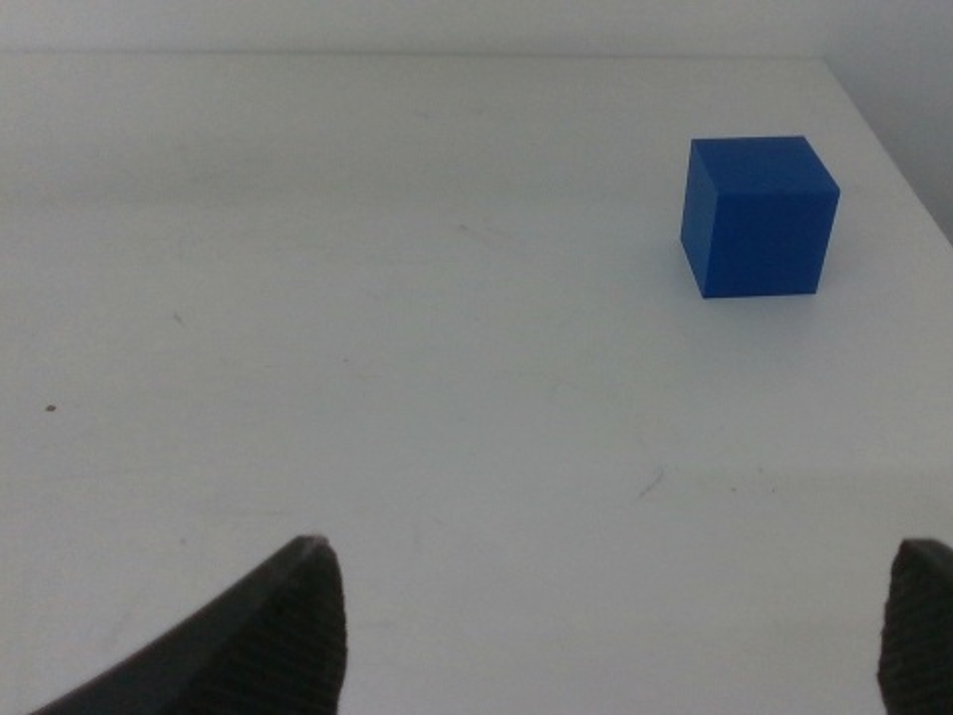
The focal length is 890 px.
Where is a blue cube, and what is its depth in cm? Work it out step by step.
Position in the image: (763, 191)
Edges: (760, 138), (760, 294)
Size in the image = 294 - 138 = 156 px
Real size ~ 6.7 cm
Depth = focal length * real size / size in the image = 890 * 6.7 / 156 = 38.2 cm
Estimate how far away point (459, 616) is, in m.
0.259
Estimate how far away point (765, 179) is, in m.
0.359
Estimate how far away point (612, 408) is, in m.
0.332
